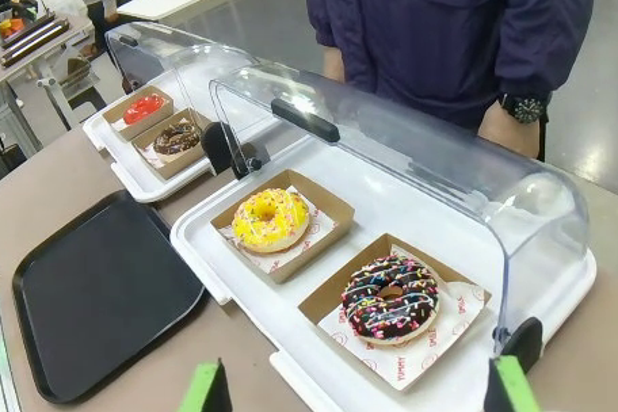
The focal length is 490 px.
If the crumb-topped donut at (389,297) had been mistakenly moved to exactly where the yellow donut at (270,222) is, which way would it need to go back in the image, left or right? Format: JSON
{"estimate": "right"}

If the robot must leave behind whichever item appears nearer the top of the photo, which of the yellow donut at (270,222) or the crumb-topped donut at (389,297) does it take? Format: JSON
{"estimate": "the crumb-topped donut"}

